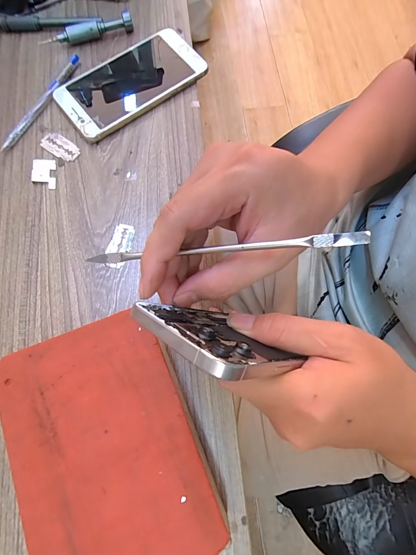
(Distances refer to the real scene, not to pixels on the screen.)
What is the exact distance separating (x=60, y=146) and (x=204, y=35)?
4.611 ft

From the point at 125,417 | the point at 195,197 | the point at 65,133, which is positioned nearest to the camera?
the point at 195,197

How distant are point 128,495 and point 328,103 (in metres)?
1.472

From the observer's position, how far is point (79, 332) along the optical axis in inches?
7.98

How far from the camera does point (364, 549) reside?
1.333ft

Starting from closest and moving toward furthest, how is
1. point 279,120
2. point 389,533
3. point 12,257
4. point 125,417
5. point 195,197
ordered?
point 195,197, point 125,417, point 12,257, point 389,533, point 279,120

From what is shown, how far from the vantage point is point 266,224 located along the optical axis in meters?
0.175

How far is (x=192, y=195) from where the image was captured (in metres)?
0.159

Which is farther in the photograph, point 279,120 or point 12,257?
point 279,120

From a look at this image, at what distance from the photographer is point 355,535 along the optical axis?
0.414 m

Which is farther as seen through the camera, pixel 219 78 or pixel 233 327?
pixel 219 78

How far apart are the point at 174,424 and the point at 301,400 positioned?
0.276ft

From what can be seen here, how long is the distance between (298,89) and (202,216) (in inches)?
54.55

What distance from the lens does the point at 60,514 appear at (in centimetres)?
16.9

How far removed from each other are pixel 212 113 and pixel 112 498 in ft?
4.383

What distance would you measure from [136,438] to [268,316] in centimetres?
11.6

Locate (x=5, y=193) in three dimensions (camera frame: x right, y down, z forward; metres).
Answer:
(-0.197, -0.081, 0.278)

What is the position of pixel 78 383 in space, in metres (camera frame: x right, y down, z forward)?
(-0.088, 0.072, 0.193)

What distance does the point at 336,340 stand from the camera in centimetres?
17.3

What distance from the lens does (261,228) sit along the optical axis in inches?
6.91

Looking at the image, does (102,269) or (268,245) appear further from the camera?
(102,269)

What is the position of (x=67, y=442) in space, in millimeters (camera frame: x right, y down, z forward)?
(-91, 107, 183)

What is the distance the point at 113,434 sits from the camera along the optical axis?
0.607ft
